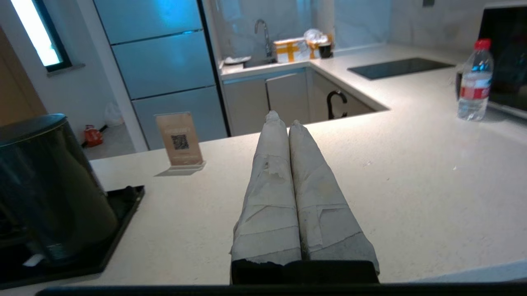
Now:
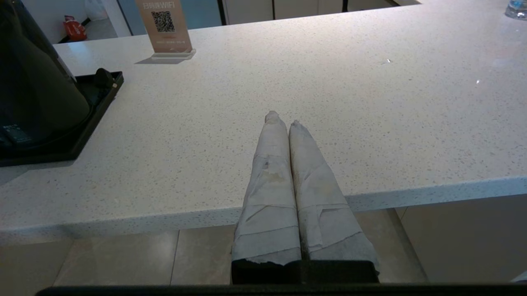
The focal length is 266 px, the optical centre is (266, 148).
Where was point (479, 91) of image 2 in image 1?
[446, 186]
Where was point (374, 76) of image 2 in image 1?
[357, 178]
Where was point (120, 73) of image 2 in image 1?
[142, 187]
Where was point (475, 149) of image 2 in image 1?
[450, 241]
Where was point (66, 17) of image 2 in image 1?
[87, 126]
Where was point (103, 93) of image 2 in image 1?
[128, 206]
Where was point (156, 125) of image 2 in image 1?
[174, 234]
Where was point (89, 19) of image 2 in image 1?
[106, 126]
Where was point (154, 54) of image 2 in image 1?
[170, 167]
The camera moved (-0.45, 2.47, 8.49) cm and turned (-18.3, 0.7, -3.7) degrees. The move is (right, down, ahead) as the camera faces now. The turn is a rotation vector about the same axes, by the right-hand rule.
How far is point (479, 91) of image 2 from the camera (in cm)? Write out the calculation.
Match in image 1: (446, 186)
Lens distortion: small
Without the rotation = (446, 186) rotated by (18.3, -0.7, 3.7) degrees = (441, 112)
Disparity in x = 441 - 479 = -38 px
Pixels from centre = 441 - 266 = 175 px
Depth = (focal length × move right - pixels from centre × move ahead) / disparity = (266 × (-0.45) - 175 × 8.49) / (-38) = (-119.7 - 1485.75) / (-38) = -1605.45 / (-38) = 42.2 cm
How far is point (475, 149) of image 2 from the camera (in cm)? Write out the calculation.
Match in image 1: (450, 241)
Lens distortion: small
Without the rotation = (450, 241) rotated by (18.3, -0.7, 3.7) degrees = (431, 163)
Disparity in x = 431 - 475 = -44 px
Pixels from centre = 431 - 266 = 165 px
Depth = (focal length × move right - pixels from centre × move ahead) / disparity = (266 × (-0.45) - 165 × 8.49) / (-44) = (-119.7 - 1400.85) / (-44) = -1520.55 / (-44) = 34.6 cm
